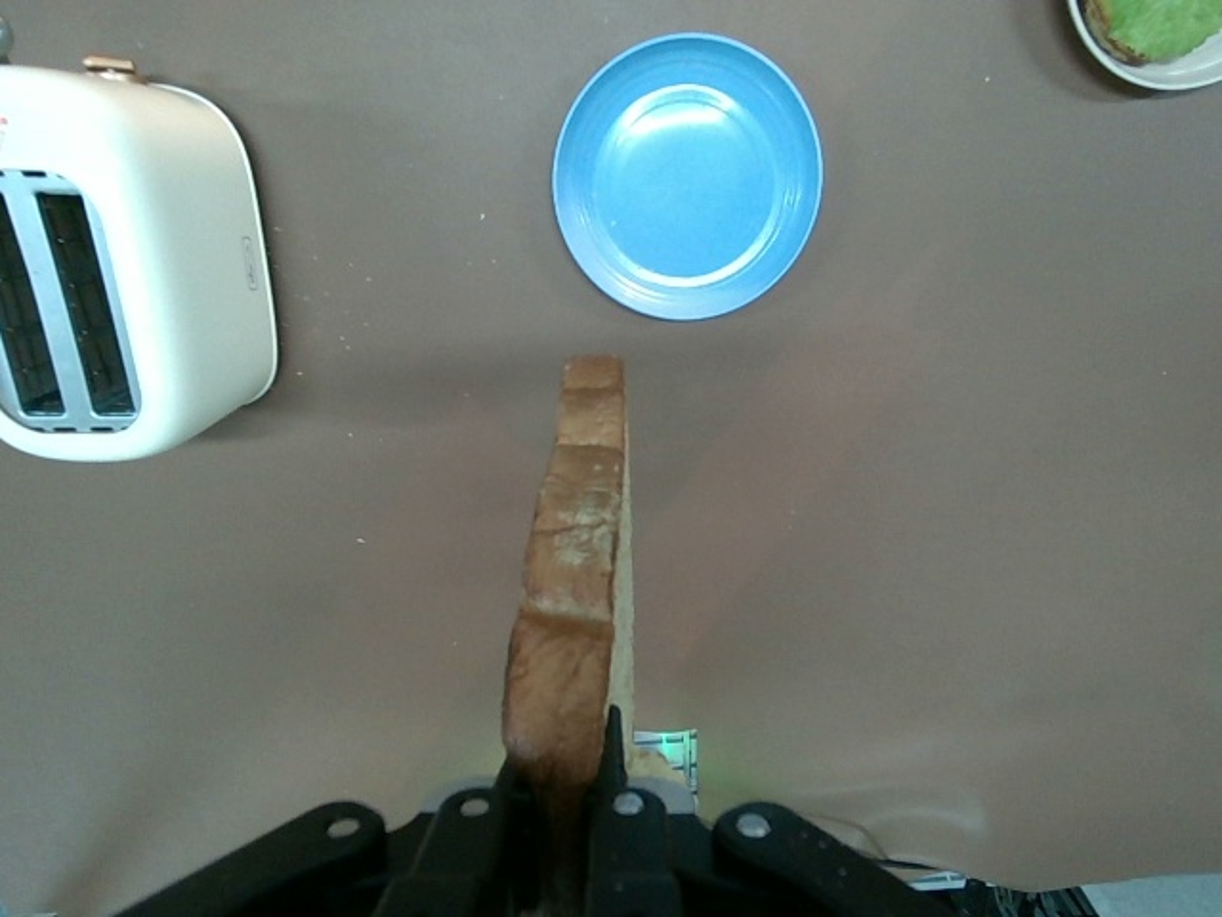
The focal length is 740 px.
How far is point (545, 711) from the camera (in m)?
0.121
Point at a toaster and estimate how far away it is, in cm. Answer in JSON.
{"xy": [138, 323], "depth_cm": 42.2}
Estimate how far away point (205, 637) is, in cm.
69.5
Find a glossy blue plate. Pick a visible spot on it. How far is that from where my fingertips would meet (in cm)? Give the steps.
Where the fingertips would meet: at (571, 746), depth ≈ 16.4 cm
Glossy blue plate: at (690, 161), depth ≈ 55.1 cm
Ahead = object depth - fingertip depth = 55.1 - 16.4 = 38.7 cm
Right of the fingertips ≈ 6.5 cm
Down from the fingertips ≈ -29.0 cm
Straight-line distance = √(ahead² + right² + down²) = √(38.7² + 6.5² + (-29.0)²) = 48.8 cm
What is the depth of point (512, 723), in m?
0.122
